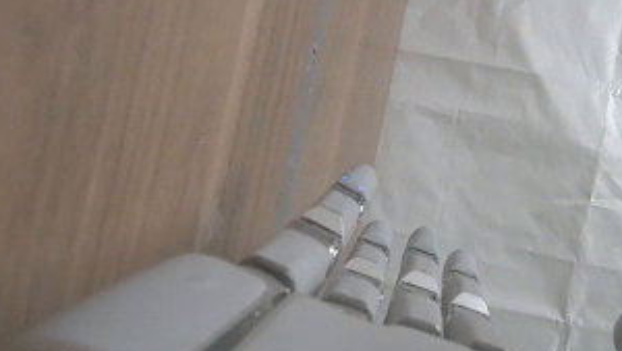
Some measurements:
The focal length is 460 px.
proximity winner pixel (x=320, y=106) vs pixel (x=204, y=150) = pixel (x=204, y=150)
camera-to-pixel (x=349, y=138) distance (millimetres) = 404
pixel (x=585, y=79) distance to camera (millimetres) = 462
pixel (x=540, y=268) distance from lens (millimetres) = 471
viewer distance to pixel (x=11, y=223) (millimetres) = 128
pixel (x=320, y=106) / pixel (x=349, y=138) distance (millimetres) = 93
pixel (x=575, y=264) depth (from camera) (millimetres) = 457
